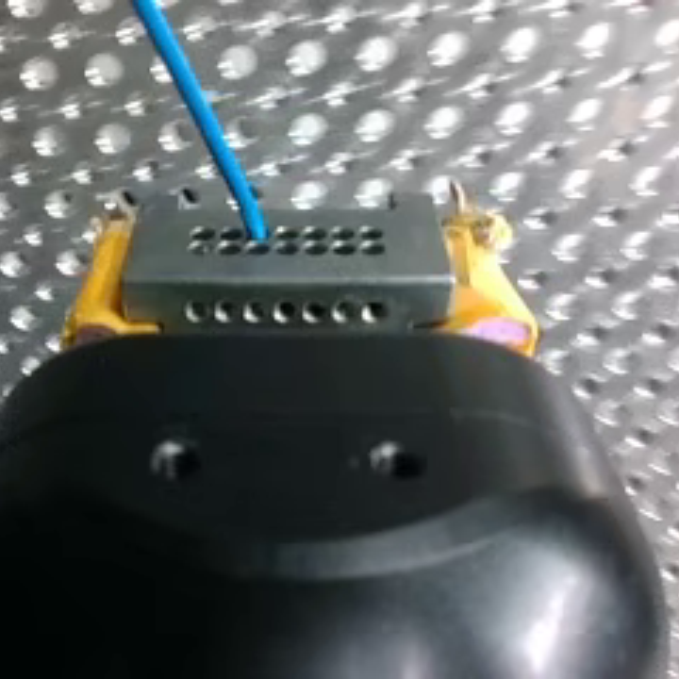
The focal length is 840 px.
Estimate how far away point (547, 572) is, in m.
0.07
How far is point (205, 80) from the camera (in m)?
0.25
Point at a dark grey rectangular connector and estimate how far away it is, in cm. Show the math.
Position in the image: (352, 267)
Edges: (125, 266), (450, 262)
Size in the image = √((450 - 125)² + (266 - 262)²) = 325 px
Physical size ≈ 4.8 cm
Depth = focal length · physical size / size in the image = 840 · 4.8 / 325 = 12.4 cm
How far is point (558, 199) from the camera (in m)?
0.26
